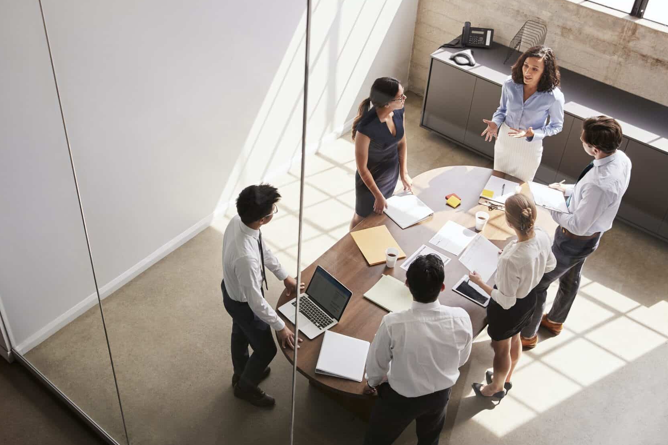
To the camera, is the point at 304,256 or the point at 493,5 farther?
the point at 493,5

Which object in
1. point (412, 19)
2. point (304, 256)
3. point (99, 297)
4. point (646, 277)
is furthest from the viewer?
point (646, 277)

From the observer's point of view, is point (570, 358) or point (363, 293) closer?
point (363, 293)

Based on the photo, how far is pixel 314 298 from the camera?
245cm

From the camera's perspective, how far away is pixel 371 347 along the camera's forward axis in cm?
258

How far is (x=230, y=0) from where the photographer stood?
219cm

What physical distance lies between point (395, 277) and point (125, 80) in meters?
1.60

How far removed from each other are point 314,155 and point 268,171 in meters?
0.25

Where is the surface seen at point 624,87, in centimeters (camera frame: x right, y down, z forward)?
(232, -108, 495)

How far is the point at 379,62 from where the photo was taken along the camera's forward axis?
8.76 feet

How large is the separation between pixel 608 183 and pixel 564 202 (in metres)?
0.38

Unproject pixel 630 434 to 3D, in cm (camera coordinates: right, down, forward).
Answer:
(167, 119, 348)

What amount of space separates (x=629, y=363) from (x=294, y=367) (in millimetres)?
2581

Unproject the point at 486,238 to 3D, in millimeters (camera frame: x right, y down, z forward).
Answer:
(858, 91, 3477)

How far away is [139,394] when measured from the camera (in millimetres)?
2601

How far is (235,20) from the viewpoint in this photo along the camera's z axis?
2199mm

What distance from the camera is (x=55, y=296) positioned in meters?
2.90

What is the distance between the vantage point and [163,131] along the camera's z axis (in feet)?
8.12

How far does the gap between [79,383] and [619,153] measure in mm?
2978

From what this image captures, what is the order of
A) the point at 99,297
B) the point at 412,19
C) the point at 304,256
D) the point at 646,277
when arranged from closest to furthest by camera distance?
1. the point at 304,256
2. the point at 99,297
3. the point at 412,19
4. the point at 646,277

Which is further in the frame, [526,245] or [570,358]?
[570,358]

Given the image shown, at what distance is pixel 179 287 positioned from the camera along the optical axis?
248cm

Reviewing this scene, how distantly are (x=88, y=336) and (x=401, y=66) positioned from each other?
1968 millimetres
